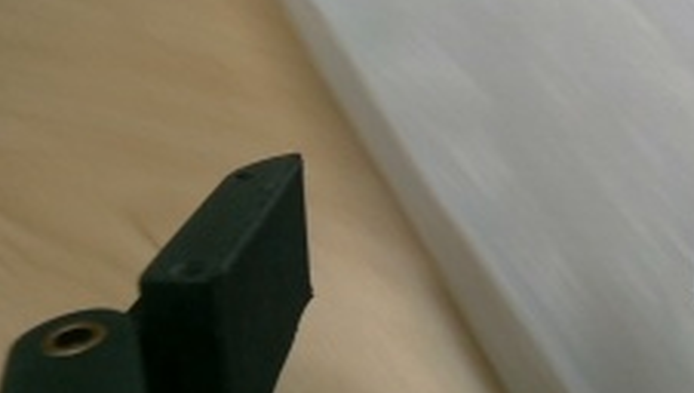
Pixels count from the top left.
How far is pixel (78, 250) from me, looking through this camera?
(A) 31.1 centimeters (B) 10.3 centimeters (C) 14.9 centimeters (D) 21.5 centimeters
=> C
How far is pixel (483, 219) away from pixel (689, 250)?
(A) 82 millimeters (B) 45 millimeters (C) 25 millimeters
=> B
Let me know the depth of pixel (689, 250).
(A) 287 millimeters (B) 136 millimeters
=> B
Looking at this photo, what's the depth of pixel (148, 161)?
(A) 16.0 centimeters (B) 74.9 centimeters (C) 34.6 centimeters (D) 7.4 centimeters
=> A
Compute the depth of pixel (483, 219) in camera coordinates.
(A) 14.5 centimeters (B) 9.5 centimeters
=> A
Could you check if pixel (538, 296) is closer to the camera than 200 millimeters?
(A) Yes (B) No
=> A
